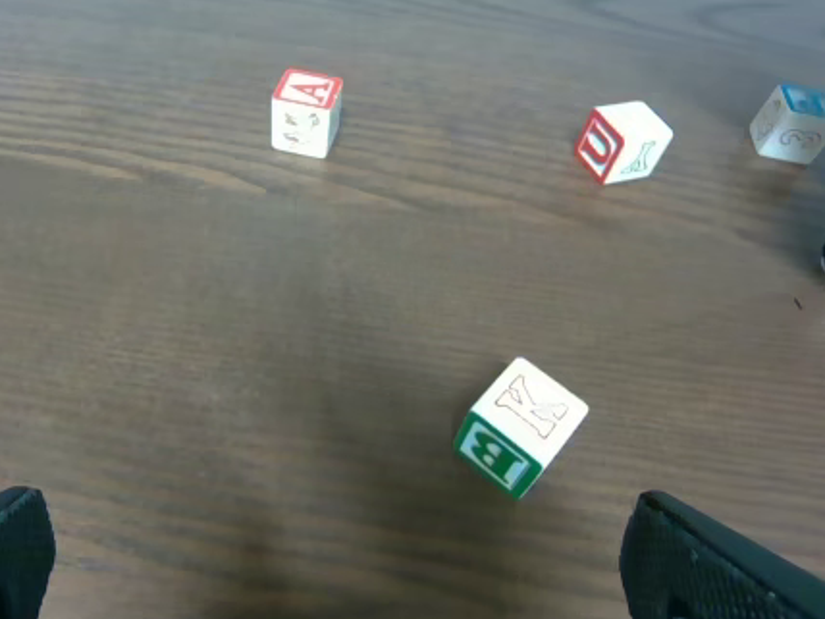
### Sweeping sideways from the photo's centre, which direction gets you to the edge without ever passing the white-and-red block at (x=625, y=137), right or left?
Left

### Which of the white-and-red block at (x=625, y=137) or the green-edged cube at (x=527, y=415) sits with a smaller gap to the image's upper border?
The white-and-red block

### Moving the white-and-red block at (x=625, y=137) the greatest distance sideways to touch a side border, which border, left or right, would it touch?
Left

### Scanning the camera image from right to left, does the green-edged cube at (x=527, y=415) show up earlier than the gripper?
Yes

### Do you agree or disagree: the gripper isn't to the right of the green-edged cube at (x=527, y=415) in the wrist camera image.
Agree

